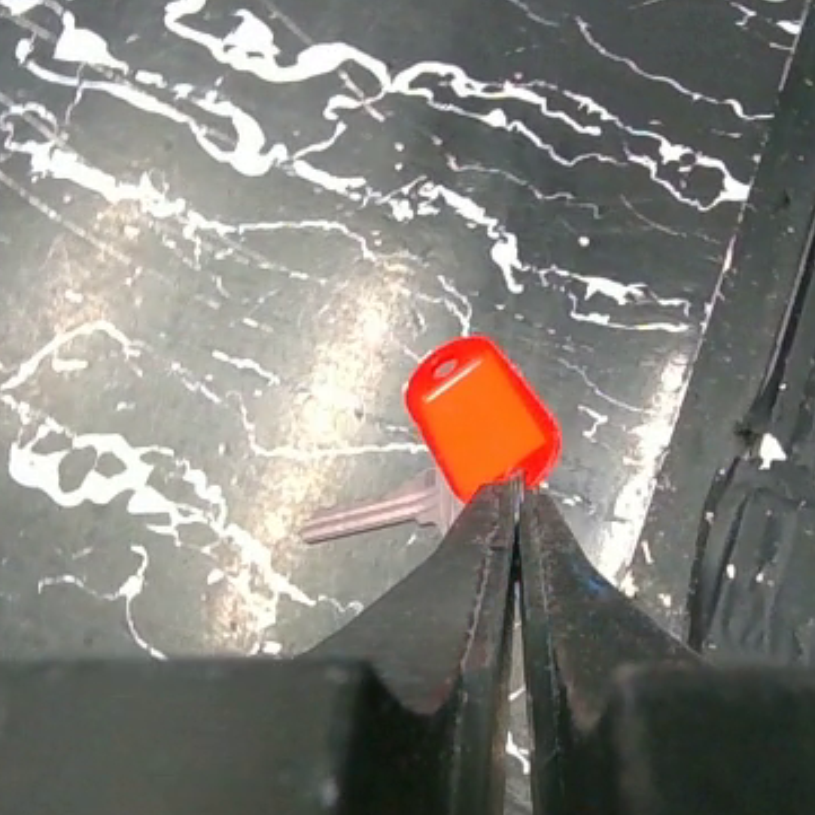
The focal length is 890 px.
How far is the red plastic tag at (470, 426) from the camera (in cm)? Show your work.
Physical size ≈ 2.1 cm
Opposite edges: (431, 449), (531, 392)
Size in pixels = √((531 − 431)² + (449 − 392)²) = 115 px
Depth = focal length × physical size / size in pixels = 890 × 2.1 / 115 = 16.3 cm
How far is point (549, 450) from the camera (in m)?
0.155
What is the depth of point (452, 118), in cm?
33.8
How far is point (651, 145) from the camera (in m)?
0.347
